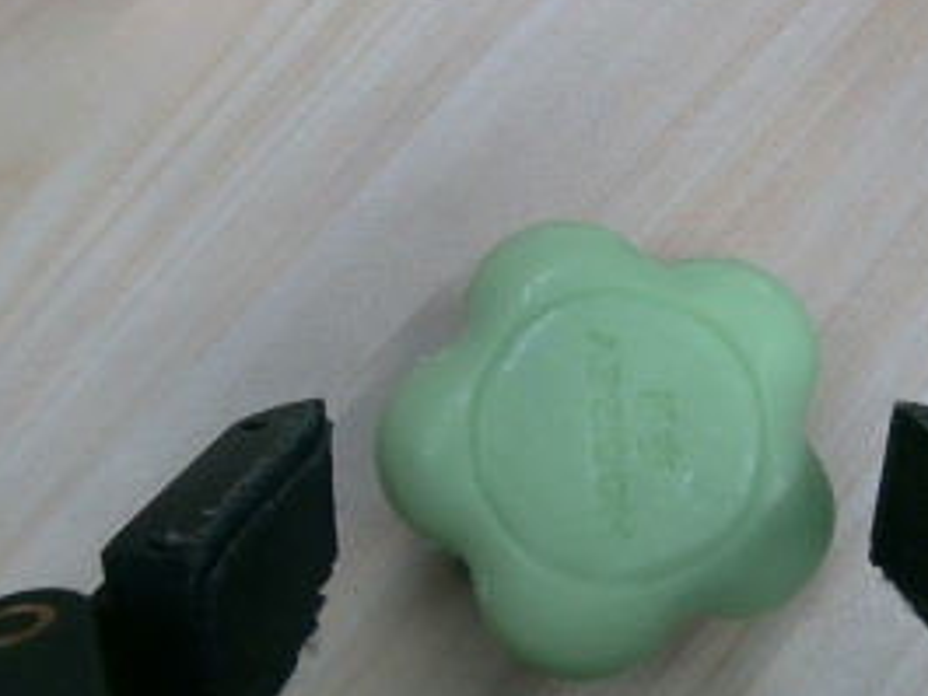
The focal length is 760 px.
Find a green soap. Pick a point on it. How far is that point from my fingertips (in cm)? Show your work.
Where the fingertips would meet: at (604, 449), depth ≈ 11.4 cm
Green soap: at (597, 459), depth ≈ 9.9 cm
Forward = object depth − fingertip depth = 9.9 − 11.4 = -1.5 cm
Right of the fingertips ≈ -0.2 cm
Down from the fingertips ≈ 0.0 cm
Total distance = √(forward² + right² + down²) = √((-1.5)² + (-0.2)² + 0.0²) = 1.5 cm
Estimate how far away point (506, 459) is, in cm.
9.9
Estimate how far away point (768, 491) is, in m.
0.099
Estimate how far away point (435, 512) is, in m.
0.101
